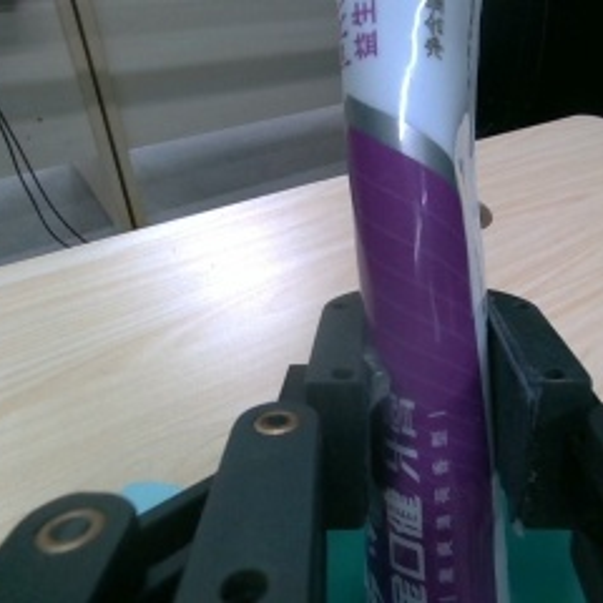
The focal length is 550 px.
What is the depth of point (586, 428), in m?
0.07
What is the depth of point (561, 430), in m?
0.08
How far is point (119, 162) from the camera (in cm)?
131.8
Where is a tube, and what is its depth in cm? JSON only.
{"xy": [420, 290], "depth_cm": 8.3}
